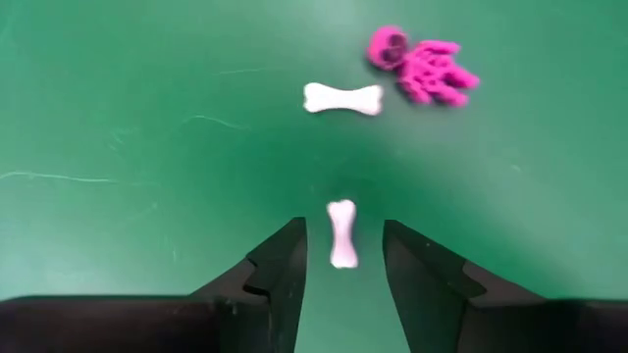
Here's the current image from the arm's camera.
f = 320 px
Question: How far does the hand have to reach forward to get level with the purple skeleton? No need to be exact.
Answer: 6 mm

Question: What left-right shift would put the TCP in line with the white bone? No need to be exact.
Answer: left 2 mm

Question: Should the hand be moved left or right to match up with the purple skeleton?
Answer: right

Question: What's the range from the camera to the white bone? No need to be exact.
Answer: 113 mm

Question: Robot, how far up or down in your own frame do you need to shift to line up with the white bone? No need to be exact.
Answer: down 3 mm

